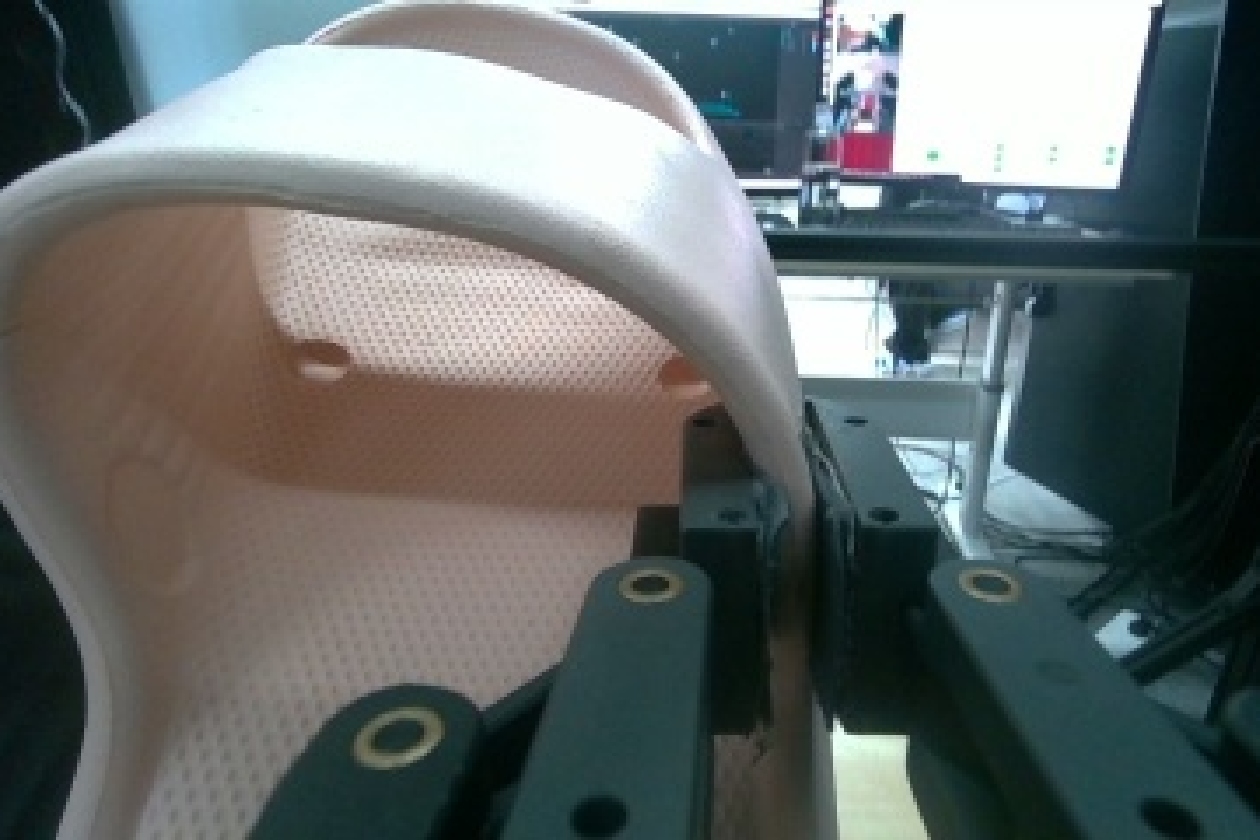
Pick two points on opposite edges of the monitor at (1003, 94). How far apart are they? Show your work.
Real span: about 57.5 cm
Edge pixels: (824, 94), (1139, 94)
Apparent span = 1139 - 824 = 315 px
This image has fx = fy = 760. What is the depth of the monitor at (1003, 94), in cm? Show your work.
Depth = focal length * real span / apparent span = 760 * 57.5 / 315 = 138.7 cm
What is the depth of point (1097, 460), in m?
1.586
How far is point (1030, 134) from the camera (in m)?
1.444
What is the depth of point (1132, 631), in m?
1.425
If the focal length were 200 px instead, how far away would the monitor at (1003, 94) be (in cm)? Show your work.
Depth = focal length * real span / apparent span = 200 * 57.5 / 315 = 36.5 cm
